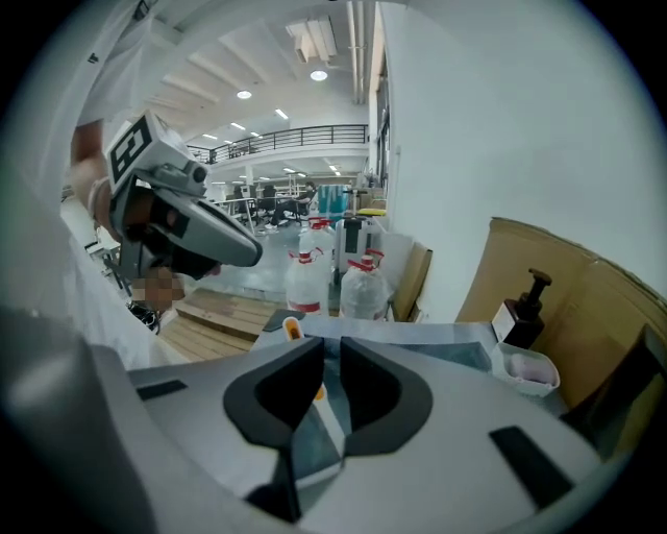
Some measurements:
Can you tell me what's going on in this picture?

A gripper with black jaws is over a pale surface with a white and orange item between them, while someone holds another device at the left in a big bright hall with a balcony.

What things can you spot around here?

I can see large clear plastic jugs, a pump bottle, a small white dish, cardboard, wooden planks and black gripper jaws.

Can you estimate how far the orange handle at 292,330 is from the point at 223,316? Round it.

Close to 1.19 meters.

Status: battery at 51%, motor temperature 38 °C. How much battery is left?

The battery is at 51%.

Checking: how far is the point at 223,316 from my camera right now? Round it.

Looks like 1.06 meters.

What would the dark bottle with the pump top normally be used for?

Dispensing liquid soap or lotion.

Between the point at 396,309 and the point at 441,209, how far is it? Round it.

They're about 0.67 meters apart.

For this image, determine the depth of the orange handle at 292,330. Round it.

Close to 0.24 meters.

